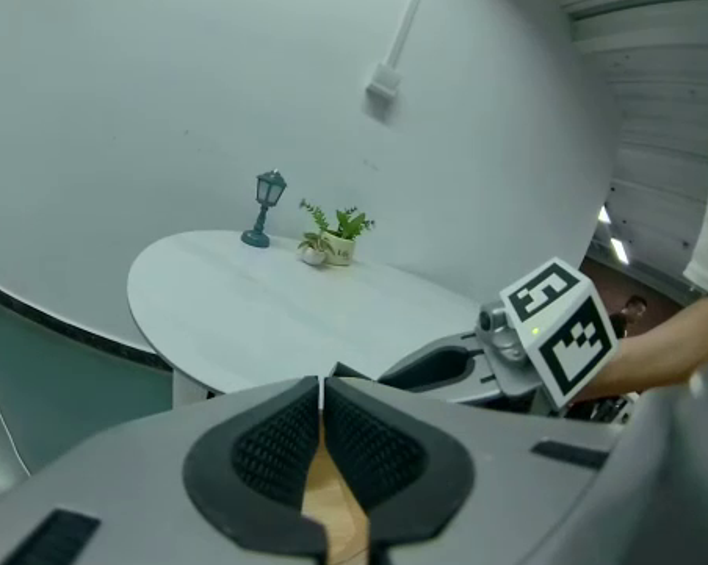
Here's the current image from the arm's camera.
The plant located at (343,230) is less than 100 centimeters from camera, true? yes
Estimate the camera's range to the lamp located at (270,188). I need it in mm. 502 millimeters
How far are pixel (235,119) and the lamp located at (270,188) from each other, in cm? 32.0 centimeters
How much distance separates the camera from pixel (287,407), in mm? 84 millimeters
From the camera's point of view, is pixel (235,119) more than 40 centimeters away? yes
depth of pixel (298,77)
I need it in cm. 56.0 centimeters
